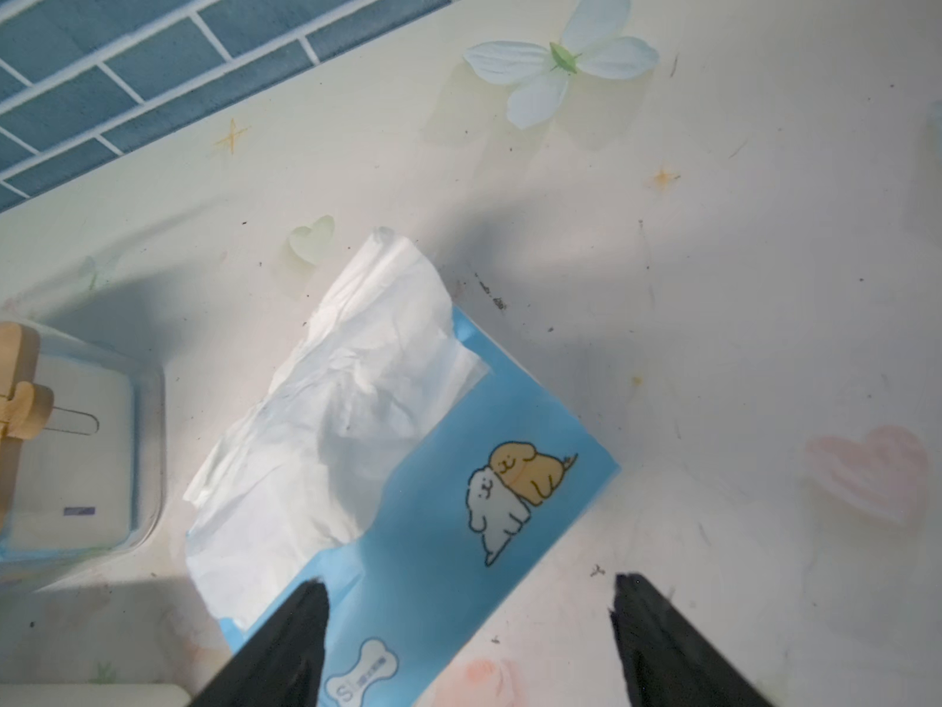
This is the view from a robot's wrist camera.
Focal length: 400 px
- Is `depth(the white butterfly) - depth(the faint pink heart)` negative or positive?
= positive
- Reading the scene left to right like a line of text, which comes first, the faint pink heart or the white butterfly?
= the white butterfly
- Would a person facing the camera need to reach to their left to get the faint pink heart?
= yes
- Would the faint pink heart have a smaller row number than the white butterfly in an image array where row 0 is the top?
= no
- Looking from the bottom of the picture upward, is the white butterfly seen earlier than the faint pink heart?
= no
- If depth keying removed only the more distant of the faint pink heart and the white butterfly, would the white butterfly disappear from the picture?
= yes
